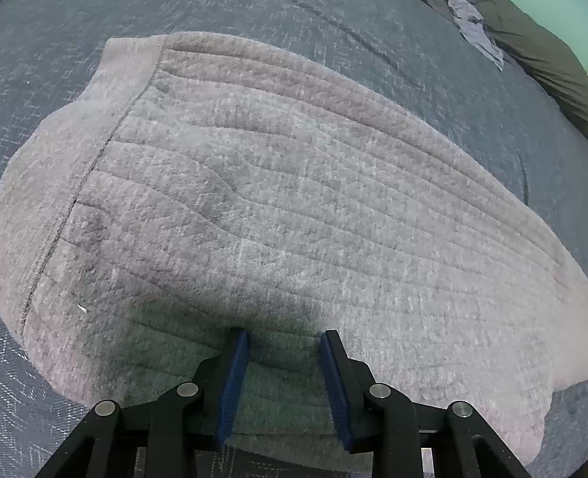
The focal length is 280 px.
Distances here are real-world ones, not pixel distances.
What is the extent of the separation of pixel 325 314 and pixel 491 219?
17.5 cm

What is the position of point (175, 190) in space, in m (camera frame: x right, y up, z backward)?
(-0.051, 0.022, -0.116)

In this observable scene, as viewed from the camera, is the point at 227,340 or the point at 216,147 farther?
the point at 216,147

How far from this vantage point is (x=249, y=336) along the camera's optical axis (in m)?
0.109

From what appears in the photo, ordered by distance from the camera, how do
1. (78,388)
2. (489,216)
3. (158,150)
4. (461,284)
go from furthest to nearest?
(489,216) → (461,284) → (158,150) → (78,388)

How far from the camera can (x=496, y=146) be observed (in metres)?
0.253

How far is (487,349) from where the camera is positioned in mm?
157

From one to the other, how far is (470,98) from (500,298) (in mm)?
242

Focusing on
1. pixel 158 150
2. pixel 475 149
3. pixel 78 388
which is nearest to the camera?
pixel 78 388

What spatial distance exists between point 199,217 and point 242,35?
15.7 centimetres

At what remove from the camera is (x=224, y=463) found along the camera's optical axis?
0.291 ft

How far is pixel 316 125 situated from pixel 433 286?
0.118 meters

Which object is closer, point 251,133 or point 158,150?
point 158,150

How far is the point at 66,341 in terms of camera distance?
0.263 ft

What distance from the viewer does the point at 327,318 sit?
0.123 meters

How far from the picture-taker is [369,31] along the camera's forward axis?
23.9cm

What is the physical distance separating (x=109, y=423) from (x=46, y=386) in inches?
2.21

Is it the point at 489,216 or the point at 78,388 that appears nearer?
the point at 78,388

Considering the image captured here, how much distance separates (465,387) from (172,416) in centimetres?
16.6

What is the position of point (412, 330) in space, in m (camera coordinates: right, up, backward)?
(0.065, -0.048, -0.141)

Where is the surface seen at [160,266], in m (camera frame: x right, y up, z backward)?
(-0.053, -0.010, -0.104)

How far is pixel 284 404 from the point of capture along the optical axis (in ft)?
0.343

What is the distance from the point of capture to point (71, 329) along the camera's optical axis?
3.26 inches
